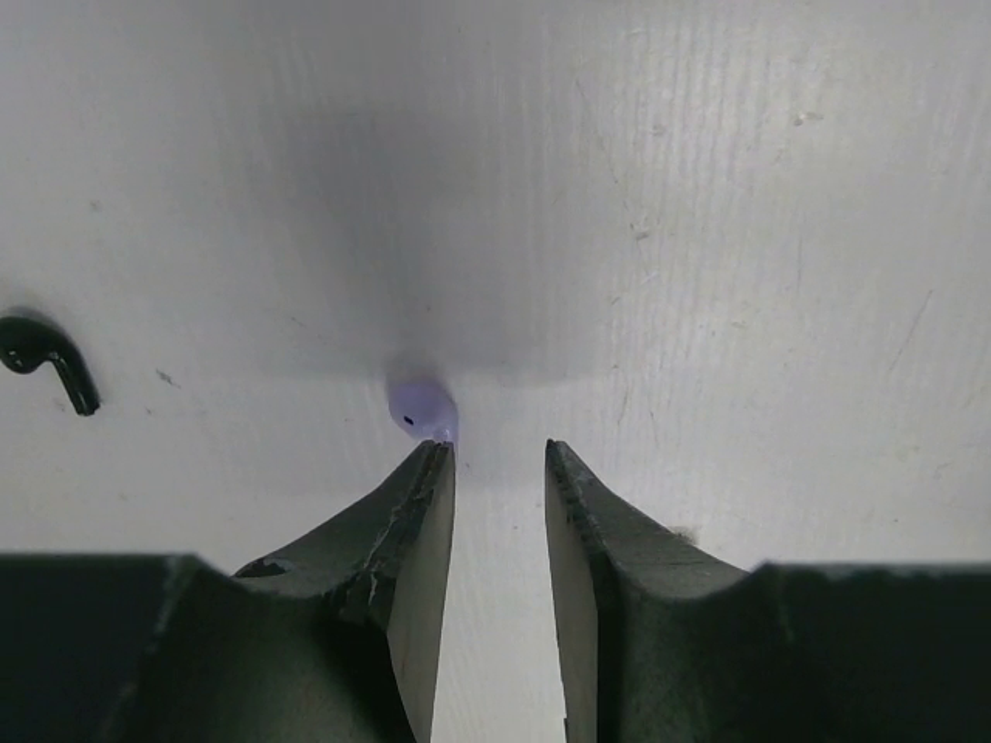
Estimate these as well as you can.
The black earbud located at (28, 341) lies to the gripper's left.
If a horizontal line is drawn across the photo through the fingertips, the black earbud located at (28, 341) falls above it.
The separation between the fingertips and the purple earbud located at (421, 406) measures 31 millimeters.
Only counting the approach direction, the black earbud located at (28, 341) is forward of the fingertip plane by 25 millimeters.
